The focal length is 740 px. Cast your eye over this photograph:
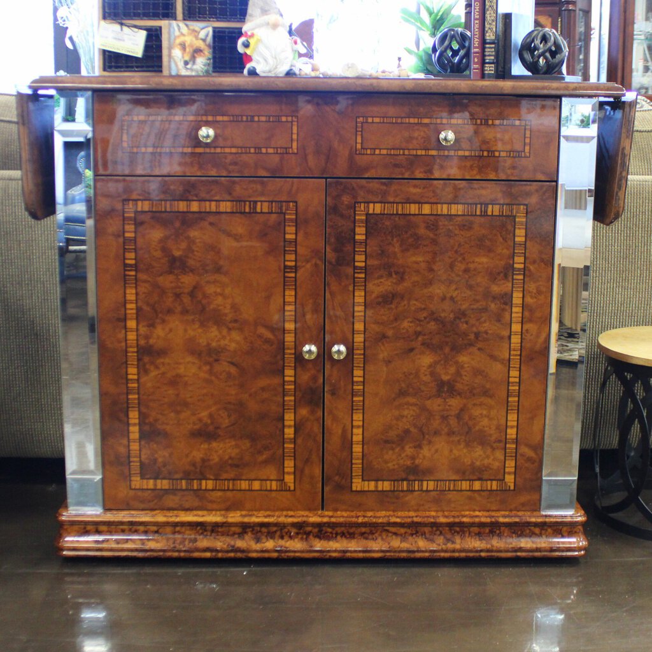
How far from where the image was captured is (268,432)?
1.47 metres

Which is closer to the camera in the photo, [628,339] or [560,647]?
[560,647]

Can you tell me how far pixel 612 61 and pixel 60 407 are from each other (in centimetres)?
260

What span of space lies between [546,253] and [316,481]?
640 mm

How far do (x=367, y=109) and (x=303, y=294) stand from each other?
14.4 inches

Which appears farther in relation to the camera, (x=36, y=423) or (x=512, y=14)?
(x=36, y=423)

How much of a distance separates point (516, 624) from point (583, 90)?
971mm

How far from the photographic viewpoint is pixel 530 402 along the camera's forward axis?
1.47 m

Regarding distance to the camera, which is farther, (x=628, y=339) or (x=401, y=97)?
(x=628, y=339)

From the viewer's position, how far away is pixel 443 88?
1.34m

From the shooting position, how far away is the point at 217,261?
1.42 m

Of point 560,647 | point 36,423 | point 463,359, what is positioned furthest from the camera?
point 36,423

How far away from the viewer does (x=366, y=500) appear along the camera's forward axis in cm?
149

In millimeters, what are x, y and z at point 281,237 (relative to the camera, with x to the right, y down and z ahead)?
(-86, -169, 1410)

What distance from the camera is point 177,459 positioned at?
4.83 feet

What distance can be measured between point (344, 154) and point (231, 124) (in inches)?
8.5

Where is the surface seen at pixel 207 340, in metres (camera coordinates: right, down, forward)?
(-0.23, 0.03, 1.44)

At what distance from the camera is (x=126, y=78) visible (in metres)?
1.33

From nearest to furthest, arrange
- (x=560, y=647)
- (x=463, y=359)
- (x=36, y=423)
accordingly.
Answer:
(x=560, y=647), (x=463, y=359), (x=36, y=423)

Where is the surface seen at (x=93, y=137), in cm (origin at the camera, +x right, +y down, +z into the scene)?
(-44, -35, 138)

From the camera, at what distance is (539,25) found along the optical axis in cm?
248

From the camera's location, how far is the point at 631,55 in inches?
121

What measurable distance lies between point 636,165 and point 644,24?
1.36 metres
